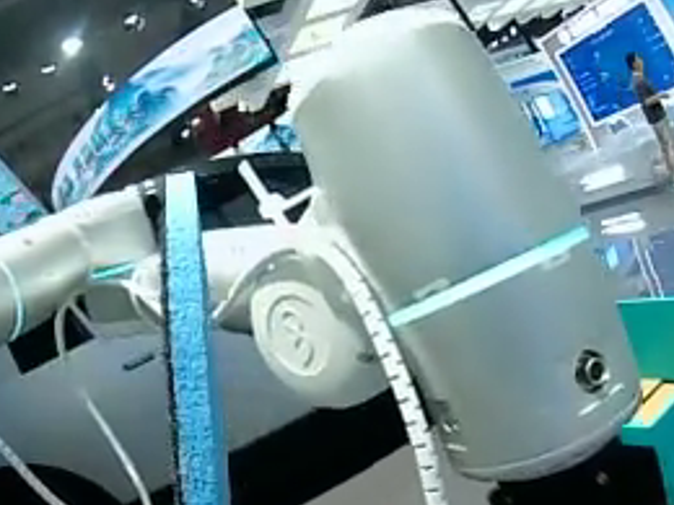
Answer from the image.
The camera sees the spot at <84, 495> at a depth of 223 cm.
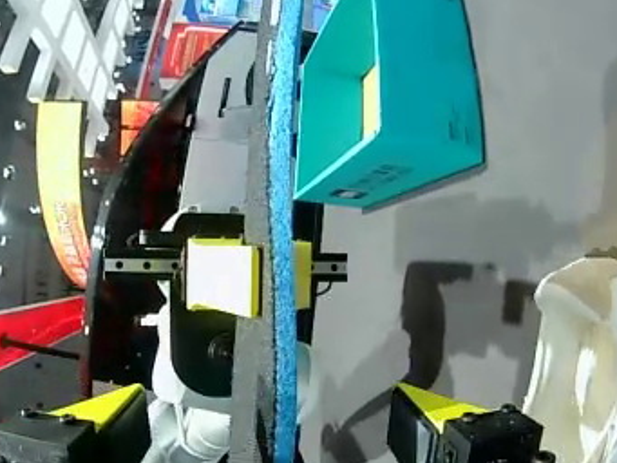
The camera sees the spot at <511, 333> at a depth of 33 cm.
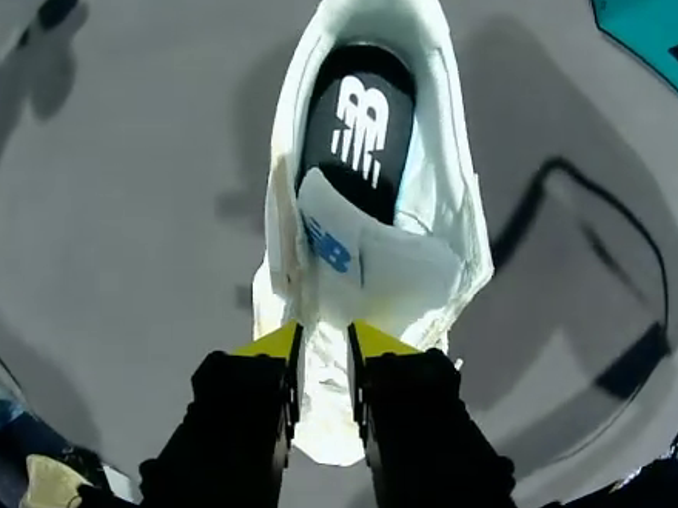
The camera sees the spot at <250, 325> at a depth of 23 cm.
